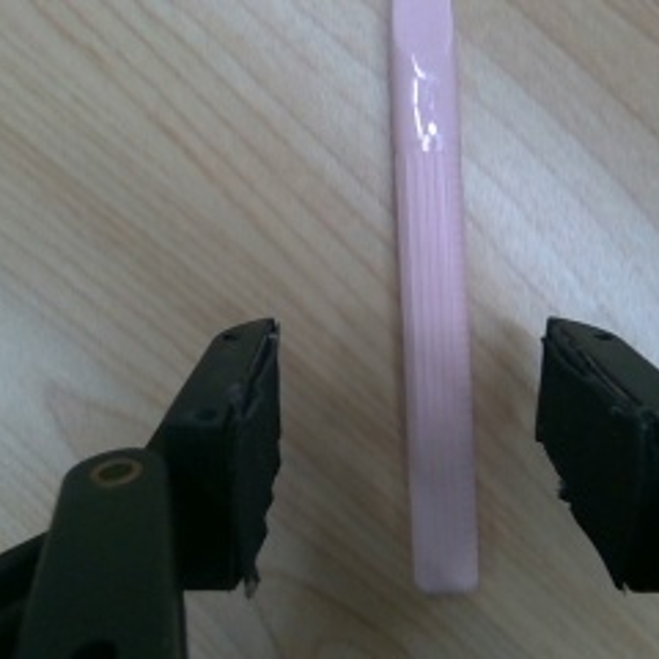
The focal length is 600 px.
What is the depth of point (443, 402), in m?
0.118
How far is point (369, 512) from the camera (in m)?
0.121
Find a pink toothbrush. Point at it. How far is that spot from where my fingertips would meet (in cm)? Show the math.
Where the fingertips would meet: pixel (405, 375), depth ≈ 11.2 cm
Pink toothbrush: pixel (437, 380), depth ≈ 11.8 cm
Ahead = object depth − fingertip depth = 11.8 − 11.2 = 0.6 cm
Right of the fingertips ≈ 0.7 cm
Down from the fingertips ≈ 0.1 cm
Total distance = √(ahead² + right² + down²) = √(0.6² + 0.7² + 0.1²) = 0.9 cm
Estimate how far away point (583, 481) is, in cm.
8.3
